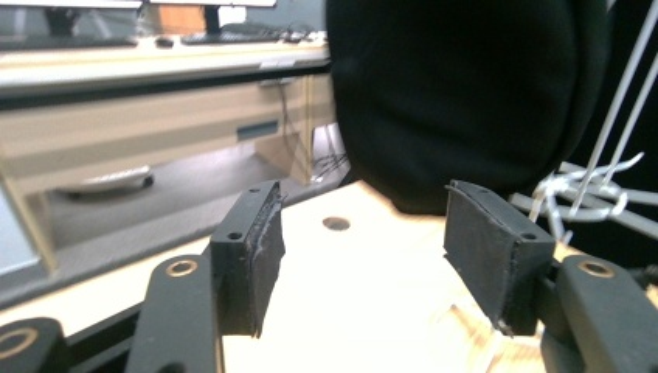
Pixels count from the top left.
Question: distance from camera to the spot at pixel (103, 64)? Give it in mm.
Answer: 1055mm

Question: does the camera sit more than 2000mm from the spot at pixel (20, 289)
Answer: No

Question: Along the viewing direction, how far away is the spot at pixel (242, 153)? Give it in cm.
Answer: 222.8cm

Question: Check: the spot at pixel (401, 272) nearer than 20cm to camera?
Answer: No

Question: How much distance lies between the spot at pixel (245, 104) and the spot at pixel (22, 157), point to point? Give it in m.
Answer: 0.785m

